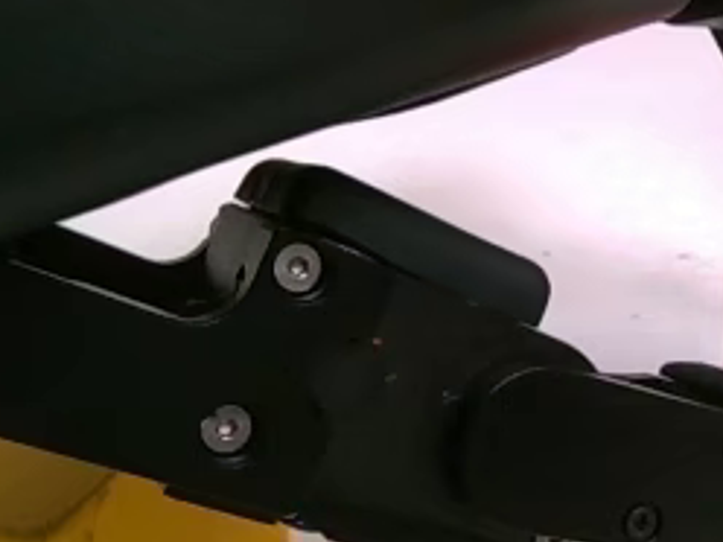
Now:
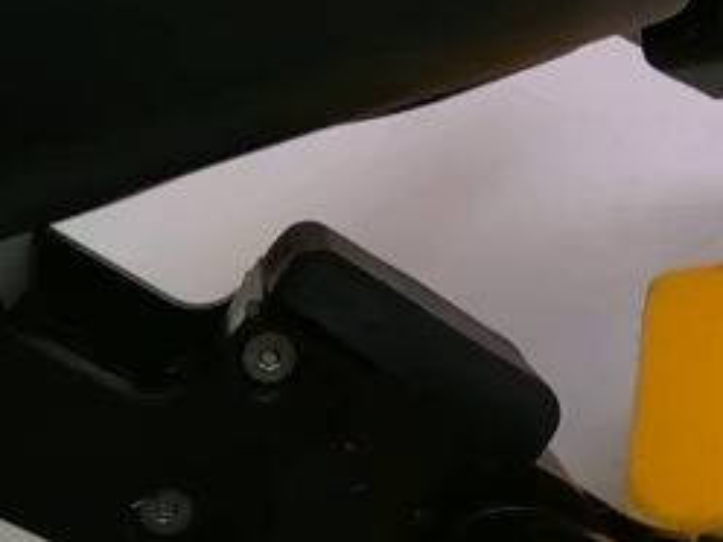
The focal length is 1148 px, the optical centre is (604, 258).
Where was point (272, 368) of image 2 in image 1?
on the gripper
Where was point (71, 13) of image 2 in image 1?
on the gripper
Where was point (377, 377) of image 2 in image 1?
on the gripper
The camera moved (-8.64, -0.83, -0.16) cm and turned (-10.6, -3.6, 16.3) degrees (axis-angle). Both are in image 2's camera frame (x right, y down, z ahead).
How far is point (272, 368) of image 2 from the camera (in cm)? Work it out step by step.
Same point in image 1: it moves with the camera, so can't triangulate
Estimated depth ≈ 8.1 cm
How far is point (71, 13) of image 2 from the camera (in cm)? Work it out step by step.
Same point in image 1: it moves with the camera, so can't triangulate
Estimated depth ≈ 5.1 cm
